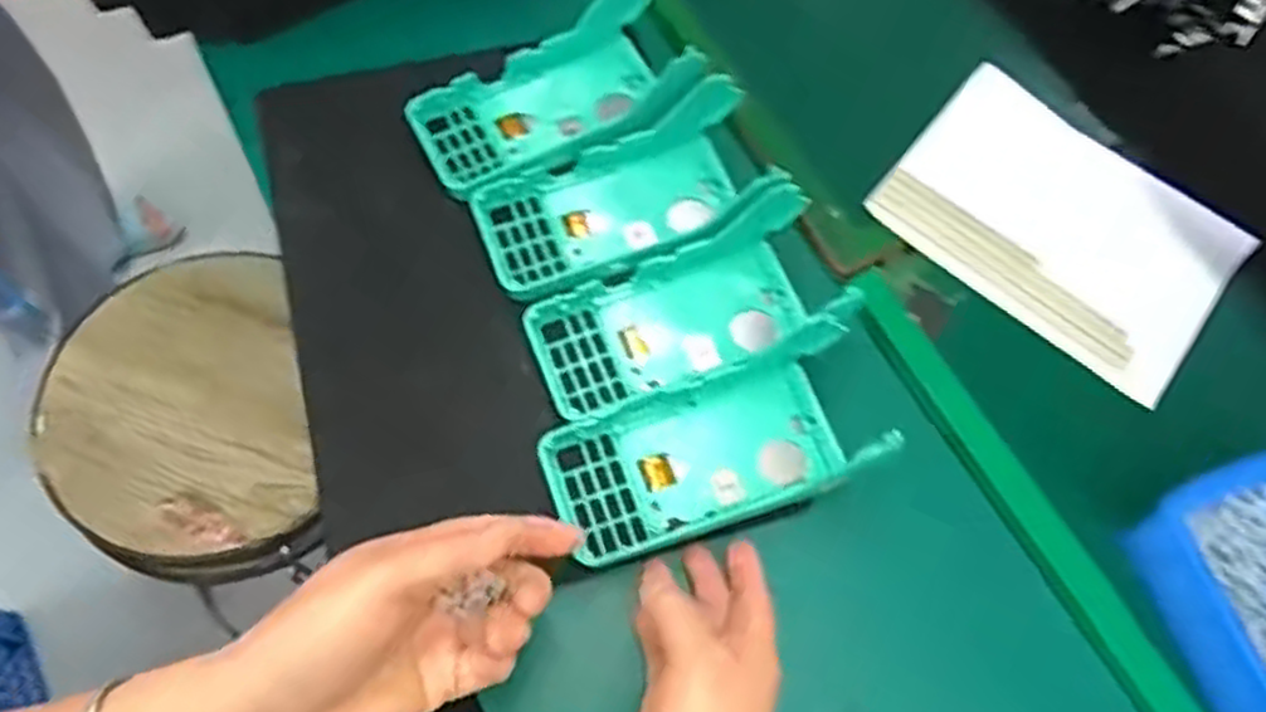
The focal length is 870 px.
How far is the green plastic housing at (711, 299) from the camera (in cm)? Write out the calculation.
Endpoints: (533, 355), (808, 203)
Real size ~ 17.5 cm
Size in pixels = sqrt((808 - 533)**2 + (355 - 203)**2) = 314 px
Distance from the camera = focal length * real size / size in pixels = 870 * 17.5 / 314 = 48.5 cm
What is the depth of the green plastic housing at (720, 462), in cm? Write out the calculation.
Endpoints: (574, 554), (902, 438)
Real size ~ 18.1 cm
Size in pixels = sqrt((902 - 574)**2 + (554 - 438)**2) = 348 px
Distance from the camera = focal length * real size / size in pixels = 870 * 18.1 / 348 = 45.3 cm
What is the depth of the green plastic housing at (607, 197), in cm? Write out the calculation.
Endpoints: (476, 229), (743, 94)
Real size ~ 17.3 cm
Size in pixels = sqrt((743 - 476)**2 + (229 - 94)**2) = 299 px
Distance from the camera = focal length * real size / size in pixels = 870 * 17.3 / 299 = 50.3 cm
